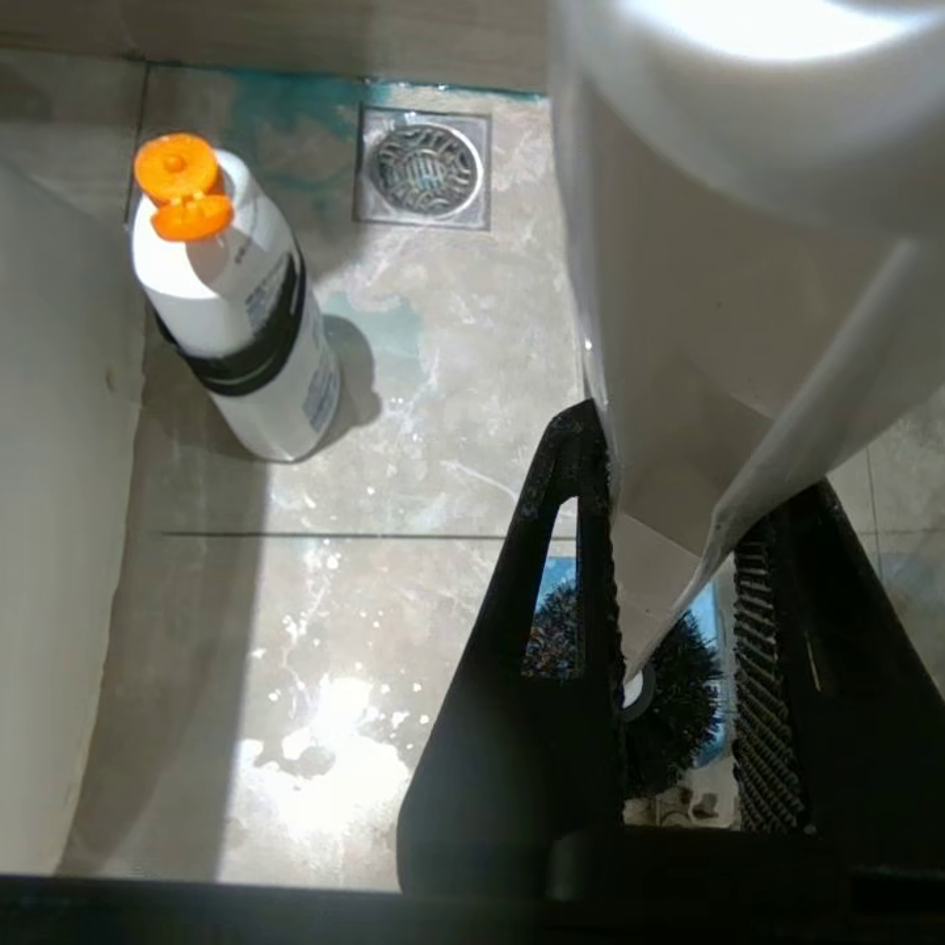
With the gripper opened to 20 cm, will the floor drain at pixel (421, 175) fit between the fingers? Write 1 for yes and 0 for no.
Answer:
1
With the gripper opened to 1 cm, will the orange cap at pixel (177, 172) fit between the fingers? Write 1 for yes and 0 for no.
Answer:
0
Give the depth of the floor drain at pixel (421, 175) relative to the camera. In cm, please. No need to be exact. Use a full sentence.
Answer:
Along the camera's viewing axis, the floor drain at pixel (421, 175) is 65 cm out.
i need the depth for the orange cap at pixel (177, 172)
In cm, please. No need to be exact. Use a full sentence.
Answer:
The orange cap at pixel (177, 172) is at a depth of 33 cm.
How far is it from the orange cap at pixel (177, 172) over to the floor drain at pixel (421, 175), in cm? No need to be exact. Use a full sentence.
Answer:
In the real scene, the orange cap at pixel (177, 172) and the floor drain at pixel (421, 175) are separated by 33 cm, point to point.
